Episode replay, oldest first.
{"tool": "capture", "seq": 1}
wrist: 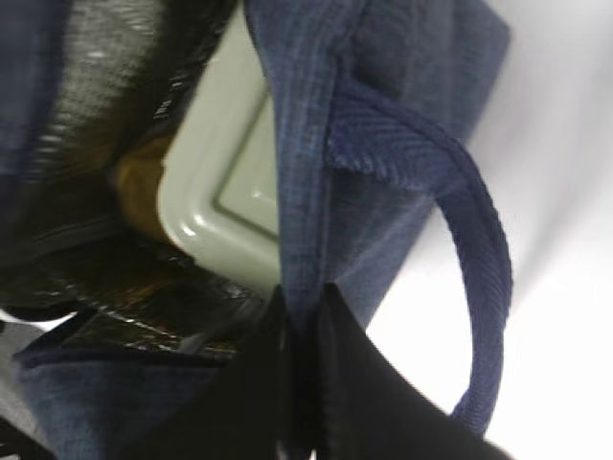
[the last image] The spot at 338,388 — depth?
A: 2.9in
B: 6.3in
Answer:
A: 2.9in
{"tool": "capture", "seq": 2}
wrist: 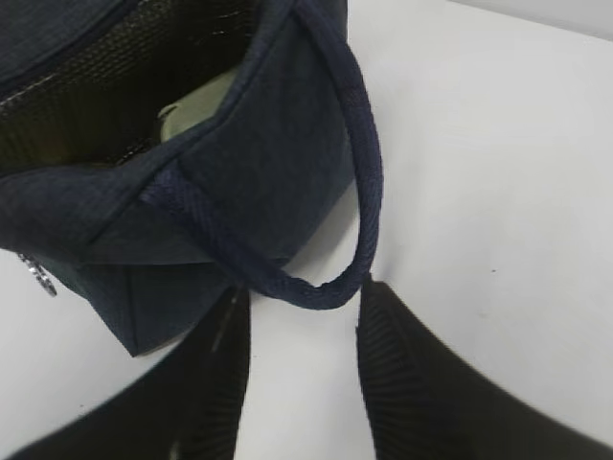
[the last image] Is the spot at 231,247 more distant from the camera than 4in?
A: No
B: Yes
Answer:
B: Yes
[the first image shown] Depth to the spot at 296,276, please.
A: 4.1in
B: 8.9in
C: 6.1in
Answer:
A: 4.1in
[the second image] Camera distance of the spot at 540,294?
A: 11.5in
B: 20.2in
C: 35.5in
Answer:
A: 11.5in
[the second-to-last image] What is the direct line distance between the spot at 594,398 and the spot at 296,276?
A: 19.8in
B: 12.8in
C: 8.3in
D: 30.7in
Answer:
C: 8.3in
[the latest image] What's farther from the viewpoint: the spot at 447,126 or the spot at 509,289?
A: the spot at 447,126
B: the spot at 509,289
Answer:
A: the spot at 447,126
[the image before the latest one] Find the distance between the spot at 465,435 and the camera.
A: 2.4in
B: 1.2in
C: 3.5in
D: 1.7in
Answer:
A: 2.4in
